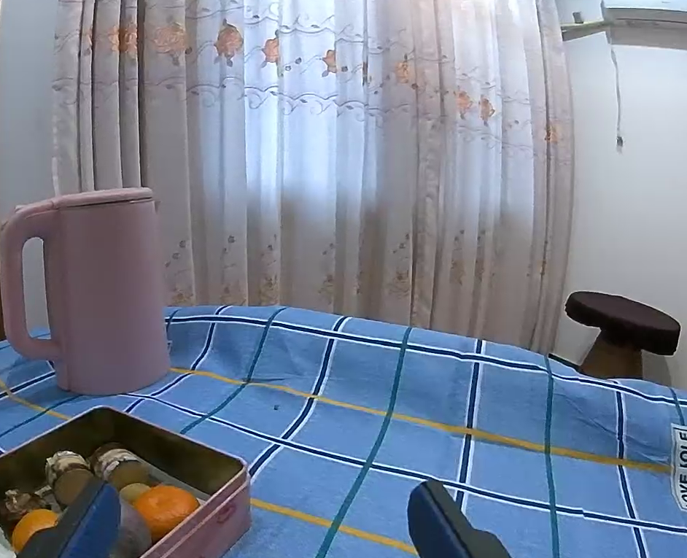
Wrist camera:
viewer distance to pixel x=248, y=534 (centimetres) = 24.5
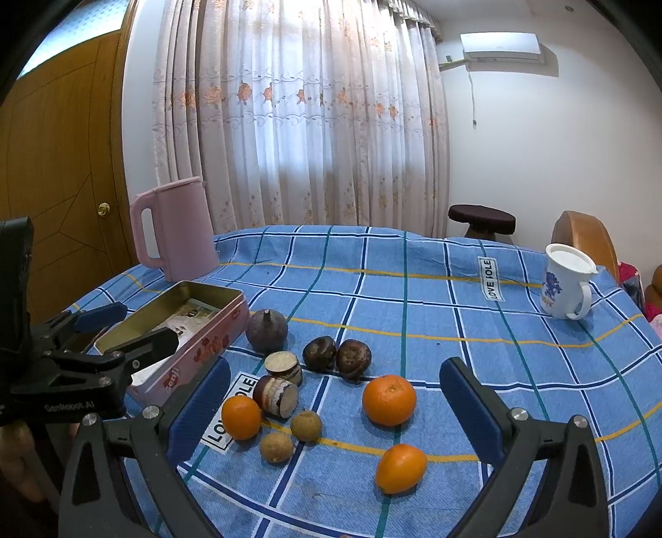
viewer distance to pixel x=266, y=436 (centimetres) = 17.0
